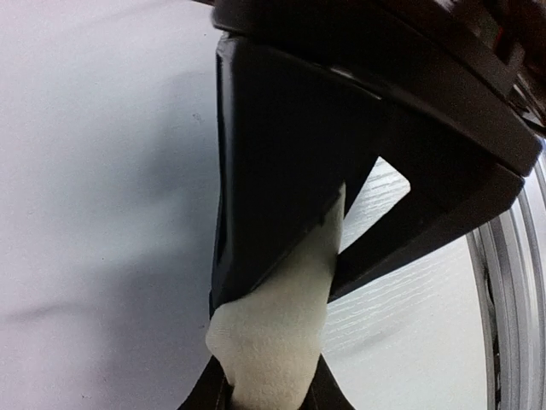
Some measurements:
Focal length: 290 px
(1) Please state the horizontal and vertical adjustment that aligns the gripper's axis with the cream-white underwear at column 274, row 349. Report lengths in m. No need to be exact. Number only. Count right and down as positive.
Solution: [0.00, -0.03]
